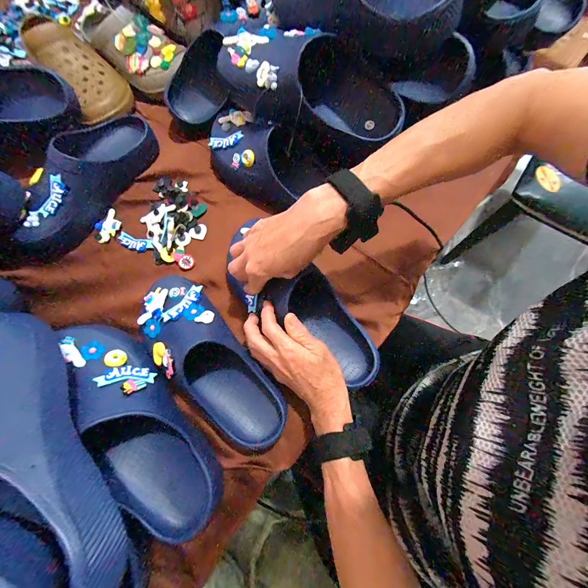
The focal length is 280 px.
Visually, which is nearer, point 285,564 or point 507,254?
point 285,564

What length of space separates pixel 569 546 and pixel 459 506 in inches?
2.48

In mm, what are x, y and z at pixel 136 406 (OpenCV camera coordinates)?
(-178, 127, 315)

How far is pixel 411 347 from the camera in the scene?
496 mm

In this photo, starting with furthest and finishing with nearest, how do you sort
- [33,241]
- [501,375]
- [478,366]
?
[33,241], [478,366], [501,375]

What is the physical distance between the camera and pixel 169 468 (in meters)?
0.361

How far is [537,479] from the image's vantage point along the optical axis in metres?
0.172

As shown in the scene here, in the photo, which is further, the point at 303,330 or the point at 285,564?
the point at 285,564

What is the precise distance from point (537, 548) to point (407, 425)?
23.6 centimetres

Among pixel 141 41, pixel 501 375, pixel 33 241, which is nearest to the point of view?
pixel 501 375

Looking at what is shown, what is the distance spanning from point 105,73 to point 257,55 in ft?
1.083

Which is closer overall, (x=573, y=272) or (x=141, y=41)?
(x=141, y=41)

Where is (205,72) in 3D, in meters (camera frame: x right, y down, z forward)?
(-0.146, -0.365, 0.458)

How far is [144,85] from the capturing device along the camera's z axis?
526mm

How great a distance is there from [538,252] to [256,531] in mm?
1234

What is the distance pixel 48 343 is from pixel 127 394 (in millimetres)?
106

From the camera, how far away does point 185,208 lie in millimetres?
468

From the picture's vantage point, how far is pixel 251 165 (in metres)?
0.436

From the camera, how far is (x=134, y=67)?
509 mm

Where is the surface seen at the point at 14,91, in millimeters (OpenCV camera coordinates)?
(-430, -311, 428)

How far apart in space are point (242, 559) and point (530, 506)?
79.3 cm

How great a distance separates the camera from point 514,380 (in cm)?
20.6

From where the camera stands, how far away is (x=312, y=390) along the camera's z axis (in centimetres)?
32.2
